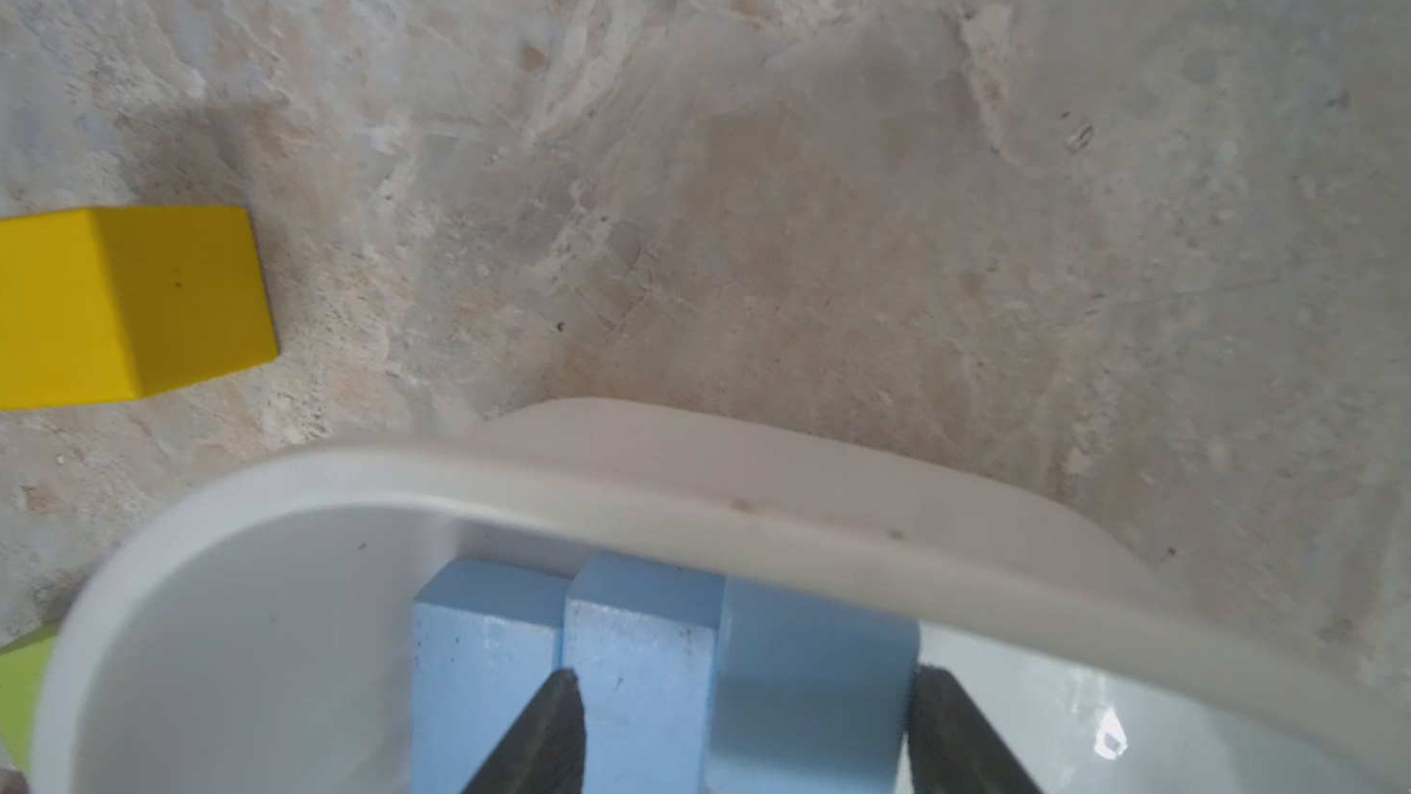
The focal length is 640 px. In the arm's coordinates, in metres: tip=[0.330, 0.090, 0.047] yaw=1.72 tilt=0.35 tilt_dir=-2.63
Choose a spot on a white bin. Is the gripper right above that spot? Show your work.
White bin: pixel (222, 723)
Spot straight below the gripper: (750, 698)
Offset right in the picture ≈ -0.074 m
Offset up in the picture ≈ -0.001 m
Picture right, in the arm's axes = (cos(yaw), sin(yaw)) = (cos(1.72), sin(1.72)) = (-0.149, 0.989)
Picture up, in the arm's axes = (-sin(yaw), cos(yaw)) = (-0.989, -0.149)
Move = offset right × picture right + offset up × picture up = -0.074 × (-0.149, 0.989) + (-0.001) × (-0.989, -0.149) = (0.012, -0.073) m
Target = tip + move = (0.330, 0.090) + (0.012, -0.073) = (0.342, 0.017) m
Distance to move = √(0.012² + (-0.073)²) = 0.074 m
Lined up (within 0.02 m)? 0.074 ≥ 0.02, so no
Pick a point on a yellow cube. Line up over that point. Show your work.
Yellow cube: pixel (108, 302)
Spot straight below the gripper: (750, 698)
Offset right in the picture ≈ -0.107 m
Offset up in the picture ≈ 0.053 m
Picture right, in the arm's axes = (cos(yaw), sin(yaw)) = (cos(1.72), sin(1.72)) = (-0.149, 0.989)
Picture up, in the arm's axes = (-sin(yaw), cos(yaw)) = (-0.989, -0.149)
Move = offset right × picture right + offset up × picture up = -0.107 × (-0.149, 0.989) + 0.053 × (-0.989, -0.149) = (-0.036, -0.114) m
Target = tip + move = (0.330, 0.090) + (-0.036, -0.114) = (0.294, -0.024) m
Distance to move = √((-0.036)² + (-0.114)²) = 0.120 m
Lined up before the move (within 0.02 m)? 0.120 ≥ 0.02, so no
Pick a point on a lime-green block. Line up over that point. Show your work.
Lime-green block: pixel (6, 675)
Spot straight below the gripper: (750, 698)
Offset right in the picture ≈ -0.171 m
Offset up in the picture ≈ -0.028 m (measured parallel to the ground, though from here the point appears above the landing spot)
Picture right, in the arm's axes = (cos(yaw), sin(yaw)) = (cos(1.72), sin(1.72)) = (-0.149, 0.989)
Picture up, in the arm's axes = (-sin(yaw), cos(yaw)) = (-0.989, -0.149)
Move = offset right × picture right + offset up × picture up = -0.171 × (-0.149, 0.989) + (-0.028) × (-0.989, -0.149) = (0.053, -0.165) m
Target = tip + move = (0.330, 0.090) + (0.053, -0.165) = (0.383, -0.075) m
Distance to move = √(0.053² + (-0.165)²) = 0.173 m
Lined up before the move (within 0.02 m)? 0.173 ≥ 0.02, so no
